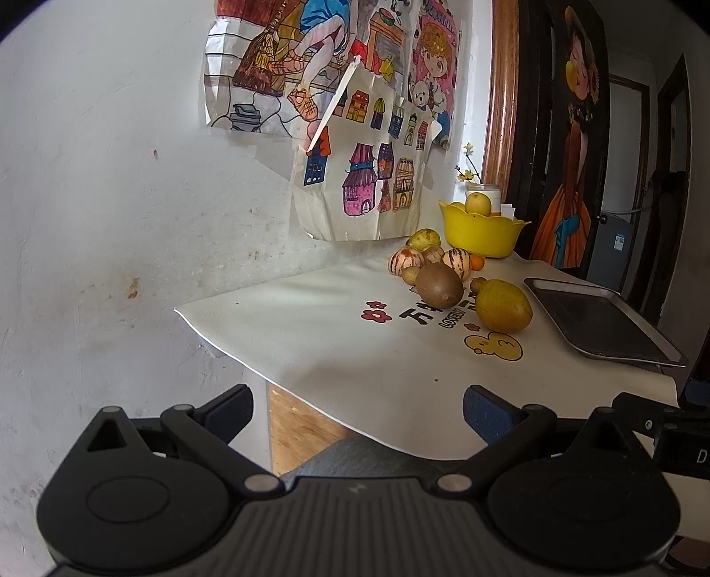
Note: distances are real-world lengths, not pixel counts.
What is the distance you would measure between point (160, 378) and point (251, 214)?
20.3cm

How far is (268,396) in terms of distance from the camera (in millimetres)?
437

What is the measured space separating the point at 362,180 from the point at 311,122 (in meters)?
0.137

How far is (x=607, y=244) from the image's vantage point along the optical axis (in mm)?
1595

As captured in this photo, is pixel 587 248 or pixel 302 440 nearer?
pixel 302 440

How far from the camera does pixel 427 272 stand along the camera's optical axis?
0.376m

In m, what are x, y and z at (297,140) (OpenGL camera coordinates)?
(-0.072, 0.201, -0.352)

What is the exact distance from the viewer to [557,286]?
52.9 cm

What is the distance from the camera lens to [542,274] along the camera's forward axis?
2.092ft

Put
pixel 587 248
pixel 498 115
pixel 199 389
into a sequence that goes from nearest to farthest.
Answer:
1. pixel 199 389
2. pixel 498 115
3. pixel 587 248

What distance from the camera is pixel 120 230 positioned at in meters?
0.222

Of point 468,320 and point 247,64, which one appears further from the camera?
point 468,320

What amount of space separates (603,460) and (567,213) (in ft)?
4.555

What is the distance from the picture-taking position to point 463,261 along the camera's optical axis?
467 mm

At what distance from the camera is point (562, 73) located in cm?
81.4

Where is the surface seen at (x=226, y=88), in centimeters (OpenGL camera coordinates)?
(-12.8, 21.2, -24.7)

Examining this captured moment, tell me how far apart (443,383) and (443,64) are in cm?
69.8

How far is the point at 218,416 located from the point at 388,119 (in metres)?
0.506

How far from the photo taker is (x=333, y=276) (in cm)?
43.2

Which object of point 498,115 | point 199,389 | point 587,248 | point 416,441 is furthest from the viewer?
point 587,248

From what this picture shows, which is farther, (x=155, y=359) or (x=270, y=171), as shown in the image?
(x=270, y=171)

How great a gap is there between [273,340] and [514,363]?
21.6cm

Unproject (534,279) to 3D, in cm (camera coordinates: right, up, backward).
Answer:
(32.3, 5.3, -54.1)
